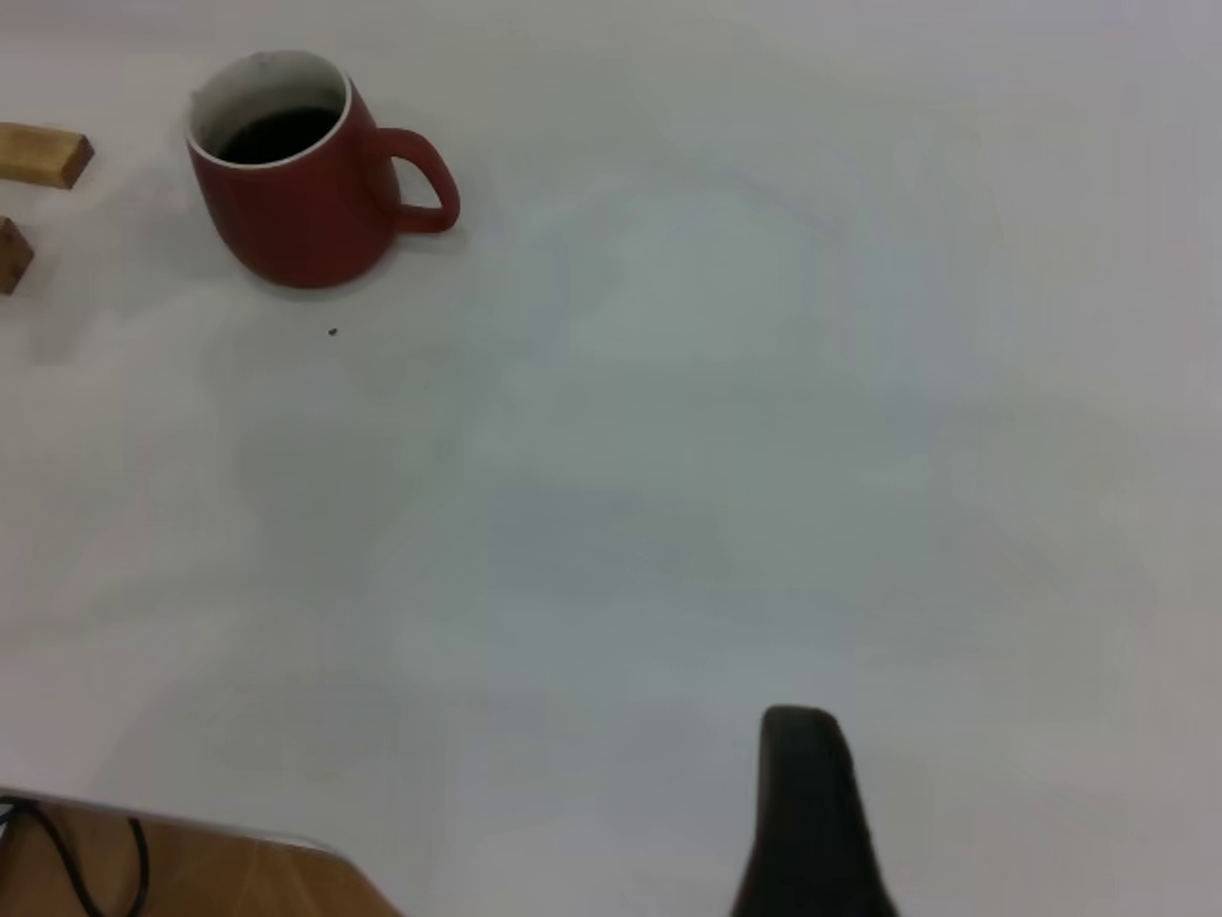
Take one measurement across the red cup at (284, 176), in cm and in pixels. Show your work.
True size ≈ 9.3 cm
Opposite edges: (211, 215), (379, 126)
Apparent size = √((379 − 211)² + (215 − 126)²) = 190 px
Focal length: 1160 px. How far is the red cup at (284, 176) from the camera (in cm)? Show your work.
Distance = focal length × true size / apparent size = 1160 × 9.3 / 190 = 56.8 cm
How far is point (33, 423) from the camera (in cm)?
57.2
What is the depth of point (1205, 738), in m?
0.473
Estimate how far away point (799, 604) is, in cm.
50.9
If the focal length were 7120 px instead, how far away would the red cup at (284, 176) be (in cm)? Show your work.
Distance = focal length × true size / apparent size = 7120 × 9.3 / 190 = 348.5 cm
